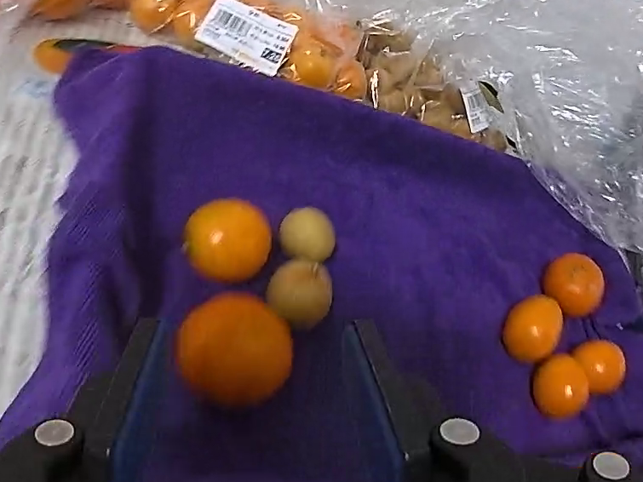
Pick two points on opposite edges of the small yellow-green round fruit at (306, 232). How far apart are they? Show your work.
Physical size ≈ 2.6 cm
Opposite edges: (279, 227), (335, 239)
Size in the image = √((335 − 279)² + (239 − 227)²) = 57 px
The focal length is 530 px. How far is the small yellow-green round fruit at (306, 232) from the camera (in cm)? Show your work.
Depth = focal length × physical size / size in the image = 530 × 2.6 / 57 = 24.2 cm
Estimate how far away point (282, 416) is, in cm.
18.6
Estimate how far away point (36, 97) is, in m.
0.255
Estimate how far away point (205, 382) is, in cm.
16.6
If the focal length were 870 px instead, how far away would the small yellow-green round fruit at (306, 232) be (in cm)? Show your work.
Depth = focal length × physical size / size in the image = 870 × 2.6 / 57 = 39.7 cm
